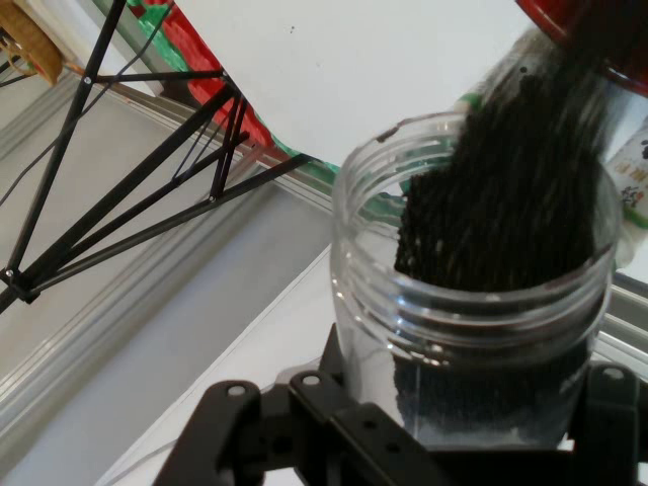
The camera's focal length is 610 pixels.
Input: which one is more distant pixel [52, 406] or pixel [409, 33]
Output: Looks like pixel [52, 406].
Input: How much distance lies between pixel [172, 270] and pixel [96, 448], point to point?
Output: 13.2 in
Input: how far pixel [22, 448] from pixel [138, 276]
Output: Just about 13.7 in.
